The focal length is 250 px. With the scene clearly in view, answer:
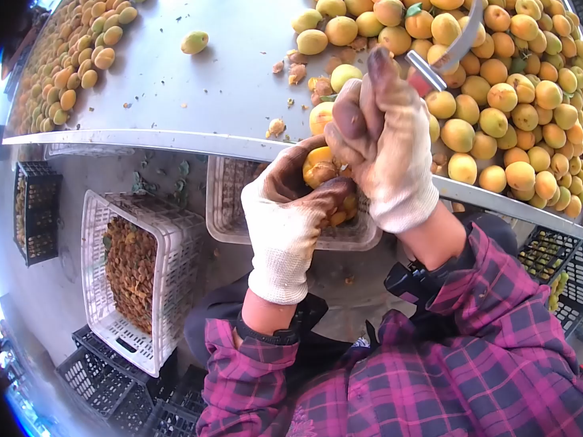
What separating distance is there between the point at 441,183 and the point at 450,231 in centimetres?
12.5

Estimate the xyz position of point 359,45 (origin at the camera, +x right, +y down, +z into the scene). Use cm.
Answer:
(9.0, -26.8, 29.7)

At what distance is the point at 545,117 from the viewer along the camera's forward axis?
0.690 ft

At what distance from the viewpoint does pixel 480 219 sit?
24.9cm

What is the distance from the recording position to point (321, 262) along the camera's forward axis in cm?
78.7

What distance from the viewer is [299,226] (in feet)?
0.653

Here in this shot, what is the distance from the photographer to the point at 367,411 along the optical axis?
0.167 m

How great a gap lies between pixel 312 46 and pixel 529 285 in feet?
1.363

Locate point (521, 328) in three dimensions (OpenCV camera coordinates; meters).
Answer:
(0.209, 0.108, 0.135)

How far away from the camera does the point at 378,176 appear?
6.94 inches

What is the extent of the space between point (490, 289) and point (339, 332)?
692mm

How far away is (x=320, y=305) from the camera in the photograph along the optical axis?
27.6 cm

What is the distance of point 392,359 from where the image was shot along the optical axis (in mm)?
236

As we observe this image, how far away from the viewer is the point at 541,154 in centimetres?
23.4

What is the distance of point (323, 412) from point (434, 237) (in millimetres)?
216

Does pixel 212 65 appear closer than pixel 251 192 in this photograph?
No

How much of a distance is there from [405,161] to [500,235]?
7.71 inches

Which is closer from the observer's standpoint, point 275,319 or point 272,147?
point 275,319

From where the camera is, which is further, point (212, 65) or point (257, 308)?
point (212, 65)

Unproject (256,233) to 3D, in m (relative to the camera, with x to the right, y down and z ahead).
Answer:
(-0.031, 0.013, 0.214)

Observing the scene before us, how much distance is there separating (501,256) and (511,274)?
2.6cm
